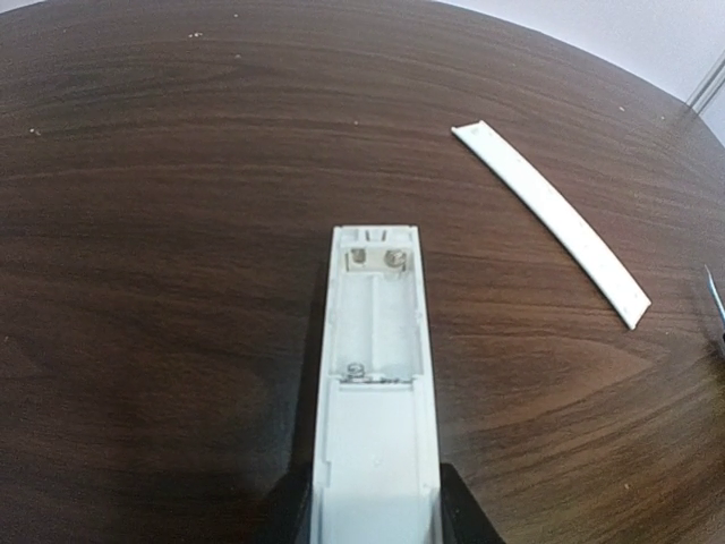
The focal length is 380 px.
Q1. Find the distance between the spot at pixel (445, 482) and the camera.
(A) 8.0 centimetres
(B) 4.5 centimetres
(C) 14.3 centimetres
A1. (A) 8.0 centimetres

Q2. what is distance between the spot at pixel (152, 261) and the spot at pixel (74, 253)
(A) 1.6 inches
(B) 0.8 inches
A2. (A) 1.6 inches

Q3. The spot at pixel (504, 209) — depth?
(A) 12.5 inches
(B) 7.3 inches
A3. (B) 7.3 inches

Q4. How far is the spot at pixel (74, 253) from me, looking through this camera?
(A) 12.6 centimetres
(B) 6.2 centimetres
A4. (A) 12.6 centimetres

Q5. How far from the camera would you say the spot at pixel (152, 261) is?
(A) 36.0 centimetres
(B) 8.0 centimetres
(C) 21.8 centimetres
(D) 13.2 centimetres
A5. (D) 13.2 centimetres

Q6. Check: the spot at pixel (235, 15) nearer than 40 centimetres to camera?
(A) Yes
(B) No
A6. (A) Yes

